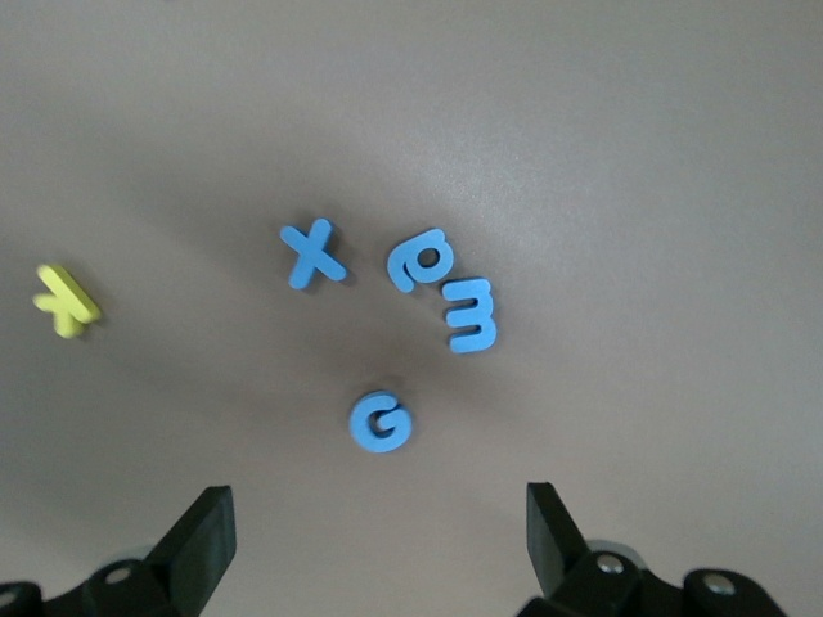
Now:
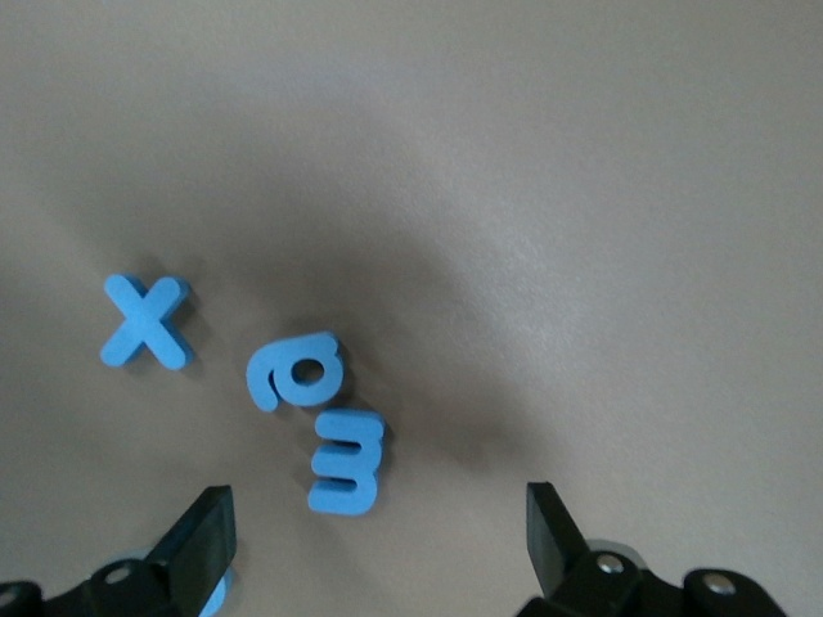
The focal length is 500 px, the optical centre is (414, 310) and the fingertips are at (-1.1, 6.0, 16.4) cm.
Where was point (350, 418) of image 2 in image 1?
[465, 282]
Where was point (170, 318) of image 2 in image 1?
[328, 246]
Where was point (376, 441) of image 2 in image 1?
[487, 294]
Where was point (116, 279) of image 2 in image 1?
[286, 229]
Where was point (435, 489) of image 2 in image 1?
[534, 324]
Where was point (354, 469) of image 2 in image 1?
[477, 317]
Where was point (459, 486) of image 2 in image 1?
[548, 325]
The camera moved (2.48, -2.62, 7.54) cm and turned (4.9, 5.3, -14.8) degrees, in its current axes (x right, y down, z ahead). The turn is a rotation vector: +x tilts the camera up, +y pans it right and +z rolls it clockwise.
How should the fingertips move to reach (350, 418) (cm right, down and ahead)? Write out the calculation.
In image 1: (465, 282)
Lens distortion: small
Corrected for the turn = (465, 282) rotated by (-4.9, -5.3, 14.8) degrees = (419, 332)
Parallax in y = 332 - 418 = -86 px
Pixels from centre = 332 - 310 = 22 px
Depth = (focal length · move down - pixels from centre · move ahead) / parallax = (500 · (-2.62) - 22 · 7.54) / (-86) = (-1310 - 165.88) / (-86) = -1475.88 / (-86) = 17.2 cm
Right of the camera = (x - centre x) · depth / focal length = (350 - 414) · 17.2 / 500 = -2.2 cm
Down from the camera = (y - centre y) · depth / focal length = (418 - 310) · 17.2 / 500 = 3.7 cm
Offset = (right, down, depth) - fingertips = (-2.2, 3.7, 17.2) - (-1.1, 6.0, 16.4) = (-1.1, -2.3, 0.8) cm
If I closed now, would that point be between the fingertips? no
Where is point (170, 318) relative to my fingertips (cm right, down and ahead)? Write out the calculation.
In image 1: (328, 246)
Lens distortion: small
Corrected for the turn = (328, 246) rotated by (-4.9, -5.3, 14.8) degrees = (295, 262)
Parallax in x = 295 - 170 = 125 px
Pixels from centre = 295 - 414 = -119 px
Depth = (focal length · move right - pixels from centre · move ahead) / parallax = (500 · 2.48 - (-119) · 7.54) / 125 = (1240 - (-897.26)) / 125 = 2137.26 / 125 = 17.1 cm
Right of the camera = (x - centre x) · depth / focal length = (170 - 414) · 17.1 / 500 = -8.3 cm
Down from the camera = (y - centre y) · depth / focal length = (318 - 310) · 17.1 / 500 = 0.3 cm
Offset = (right, down, depth) - fingertips = (-8.3, 0.3, 17.1) - (-1.1, 6.0, 16.4) = (-7.2, -5.7, 0.7) cm
If I closed now, would that point be between the fingertips? no
